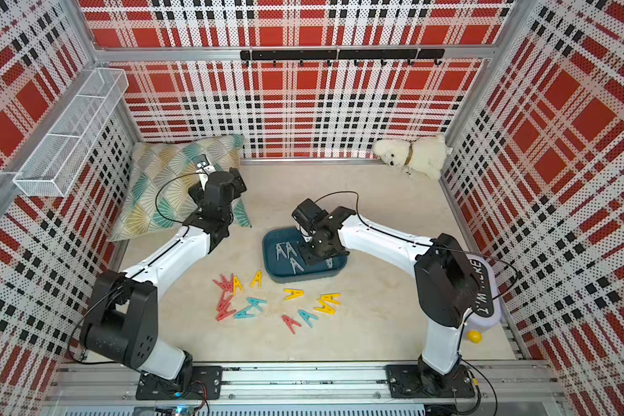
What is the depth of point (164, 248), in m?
0.548
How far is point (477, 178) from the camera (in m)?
1.053
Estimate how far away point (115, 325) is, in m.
0.455
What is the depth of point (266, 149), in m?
1.274
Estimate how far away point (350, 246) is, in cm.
63.5
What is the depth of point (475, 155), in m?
1.062
